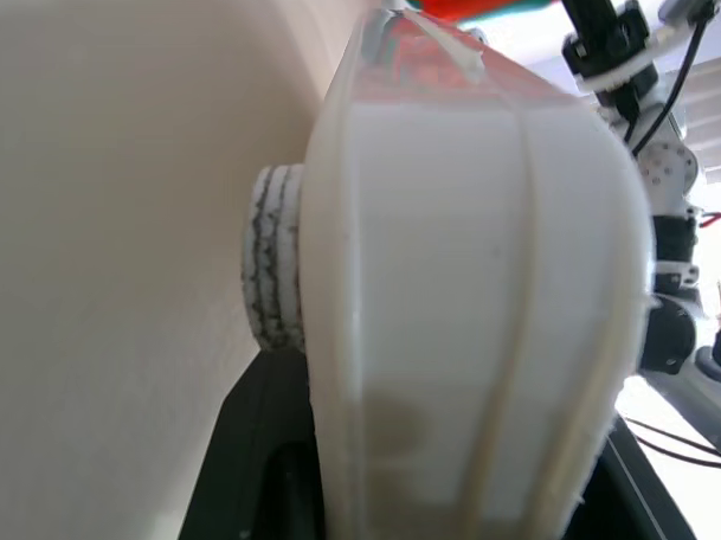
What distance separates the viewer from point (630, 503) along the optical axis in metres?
0.061

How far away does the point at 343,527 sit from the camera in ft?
0.201

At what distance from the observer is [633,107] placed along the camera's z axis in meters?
0.318

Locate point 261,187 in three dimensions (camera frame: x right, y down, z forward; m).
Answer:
(-0.013, -0.011, 0.061)

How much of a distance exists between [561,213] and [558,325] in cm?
1.3

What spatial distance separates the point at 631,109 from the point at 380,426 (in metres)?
0.347

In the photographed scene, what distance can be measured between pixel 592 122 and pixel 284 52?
0.409 ft

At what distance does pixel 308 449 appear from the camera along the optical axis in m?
0.063

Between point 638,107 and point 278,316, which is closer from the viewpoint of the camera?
point 278,316

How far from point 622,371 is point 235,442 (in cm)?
5.1

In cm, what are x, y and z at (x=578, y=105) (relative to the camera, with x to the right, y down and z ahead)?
(2.9, -2.2, 6.2)

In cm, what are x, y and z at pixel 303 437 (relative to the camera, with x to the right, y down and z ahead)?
(-0.8, 2.3, 6.4)

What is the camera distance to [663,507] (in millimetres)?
61

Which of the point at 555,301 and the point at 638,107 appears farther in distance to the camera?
the point at 638,107

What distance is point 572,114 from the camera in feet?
0.197

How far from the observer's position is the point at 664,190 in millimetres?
315

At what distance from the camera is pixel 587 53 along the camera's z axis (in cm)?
31.3

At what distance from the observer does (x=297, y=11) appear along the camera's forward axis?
17.2cm

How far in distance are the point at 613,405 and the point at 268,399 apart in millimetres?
47

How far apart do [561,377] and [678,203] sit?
12.74 inches
